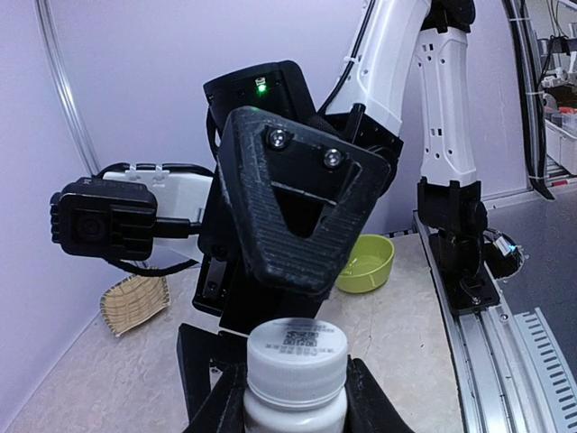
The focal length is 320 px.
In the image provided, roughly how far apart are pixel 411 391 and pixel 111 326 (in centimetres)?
52.2

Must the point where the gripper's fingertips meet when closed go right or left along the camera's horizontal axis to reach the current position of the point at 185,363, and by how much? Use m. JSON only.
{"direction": "left", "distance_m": 0.051}

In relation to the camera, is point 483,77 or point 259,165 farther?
point 483,77

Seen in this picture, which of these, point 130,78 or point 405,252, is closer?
point 405,252

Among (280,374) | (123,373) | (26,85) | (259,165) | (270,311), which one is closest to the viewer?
(280,374)

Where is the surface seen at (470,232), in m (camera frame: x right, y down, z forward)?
(0.235, 0.020, 0.370)

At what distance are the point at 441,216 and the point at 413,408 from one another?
23.3 centimetres

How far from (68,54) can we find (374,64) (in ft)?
2.63

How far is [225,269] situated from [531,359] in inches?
13.19

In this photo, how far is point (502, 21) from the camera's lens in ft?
1.41

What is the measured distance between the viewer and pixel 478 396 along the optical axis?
0.818ft

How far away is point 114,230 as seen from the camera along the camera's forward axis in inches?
5.26

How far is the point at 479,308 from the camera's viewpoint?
345mm

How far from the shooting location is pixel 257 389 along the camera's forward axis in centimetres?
6.8

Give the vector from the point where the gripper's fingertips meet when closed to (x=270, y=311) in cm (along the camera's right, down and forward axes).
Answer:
(-1.1, -0.3, 6.2)

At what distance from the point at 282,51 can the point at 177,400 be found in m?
0.61

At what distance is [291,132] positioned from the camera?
107 mm

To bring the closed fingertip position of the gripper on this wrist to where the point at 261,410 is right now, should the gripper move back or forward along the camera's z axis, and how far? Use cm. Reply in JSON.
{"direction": "back", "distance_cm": 2.7}

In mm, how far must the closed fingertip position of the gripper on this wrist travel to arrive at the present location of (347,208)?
56

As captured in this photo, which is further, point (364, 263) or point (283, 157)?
point (364, 263)

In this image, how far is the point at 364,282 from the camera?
0.44 m

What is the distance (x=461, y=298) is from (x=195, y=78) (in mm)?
622

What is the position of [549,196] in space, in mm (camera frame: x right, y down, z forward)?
(528, -43, 496)

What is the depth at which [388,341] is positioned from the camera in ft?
1.20

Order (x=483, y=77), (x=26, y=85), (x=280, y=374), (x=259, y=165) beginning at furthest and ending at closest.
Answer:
(x=26, y=85) → (x=483, y=77) → (x=259, y=165) → (x=280, y=374)

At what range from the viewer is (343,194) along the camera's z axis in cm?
10.3

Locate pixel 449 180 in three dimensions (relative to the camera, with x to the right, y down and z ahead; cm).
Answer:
(19.3, -4.4, 35.2)
